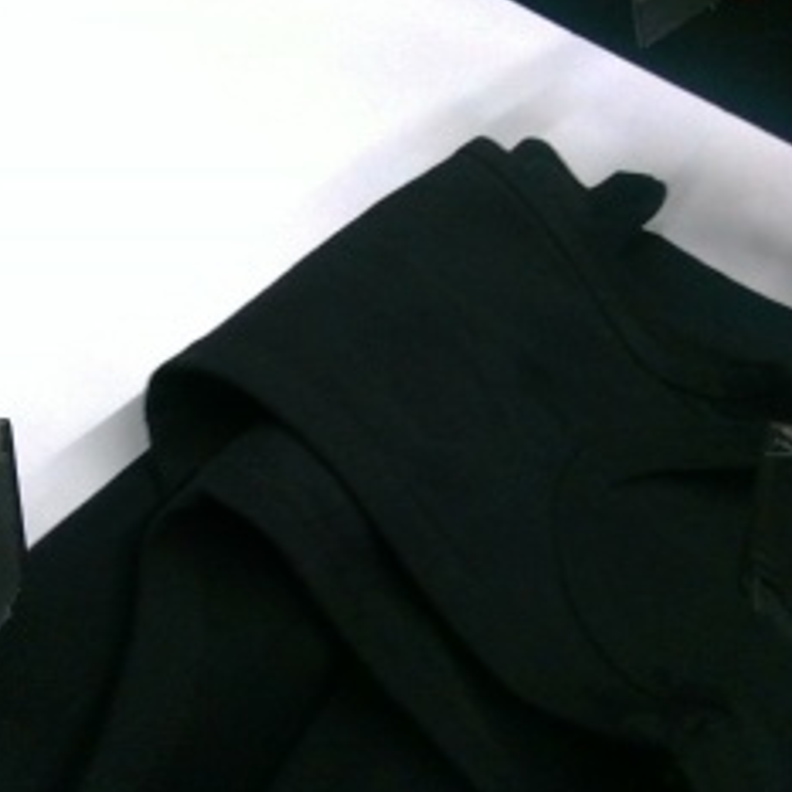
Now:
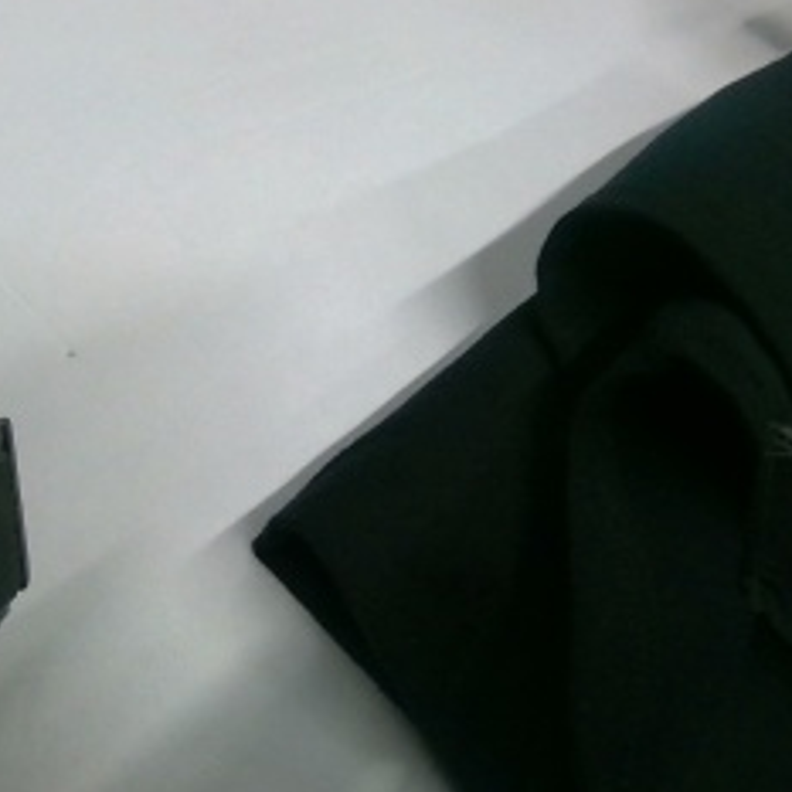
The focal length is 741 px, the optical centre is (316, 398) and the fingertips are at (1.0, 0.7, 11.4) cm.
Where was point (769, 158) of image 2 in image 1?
[374, 275]
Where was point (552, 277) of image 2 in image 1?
[160, 420]
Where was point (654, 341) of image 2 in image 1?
[199, 478]
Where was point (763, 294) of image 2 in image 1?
[320, 411]
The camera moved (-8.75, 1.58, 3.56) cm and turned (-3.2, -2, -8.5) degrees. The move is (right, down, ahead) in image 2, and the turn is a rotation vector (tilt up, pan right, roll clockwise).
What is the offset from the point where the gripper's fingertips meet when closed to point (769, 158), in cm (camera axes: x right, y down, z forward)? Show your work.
Same point in image 1: (374, 275)
Lens distortion: small
Corrected for the turn = (374, 275) rotated by (3.2, 2, 8.5) degrees = (422, 244)
Shift in x = 422 - 769 = -347 px
Pixels from centre = 422 - 316 = 106 px
Depth = (focal length × move right - pixels from centre × move ahead) / shift = (741 × (-8.75) - 106 × 3.56) / (-347) = (-6483.75 - 377.36) / (-347) = -6861.11 / (-347) = 19.8 cm
Right of the camera ≈ 12.3 cm
Down from the camera ≈ -6.5 cm
Offset = (right, down, depth) - fingertips = (12.3, -6.5, 19.8) - (1.0, 0.7, 11.4) = (11.3, -7.2, 8.4) cm
Would closing now pinch that exact spot? no
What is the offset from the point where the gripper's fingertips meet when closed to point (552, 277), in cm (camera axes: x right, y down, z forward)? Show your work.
Same point in image 1: (160, 420)
Lens distortion: small
Corrected for the turn = (160, 420) rotated by (3.2, 2, 8.5) degrees = (188, 357)
Shift in x = 188 - 552 = -364 px
Pixels from centre = 188 - 316 = -128 px
Depth = (focal length × move right - pixels from centre × move ahead) / shift = (741 × (-8.75) - (-128) × 3.56) / (-364) = (-6483.75 - (-455.68)) / (-364) = -6028.07 / (-364) = 16.6 cm
Right of the camera = (x - centre x) × depth / focal length = (552 - 316) × 16.6 / 741 = 5.3 cm
Down from the camera = (y - centre y) × depth / focal length = (277 - 398) × 16.6 / 741 = -2.7 cm
Offset = (right, down, depth) - fingertips = (5.3, -2.7, 16.6) - (1.0, 0.7, 11.4) = (4.3, -3.4, 5.2) cm
Would closing now pinch that exact spot? no
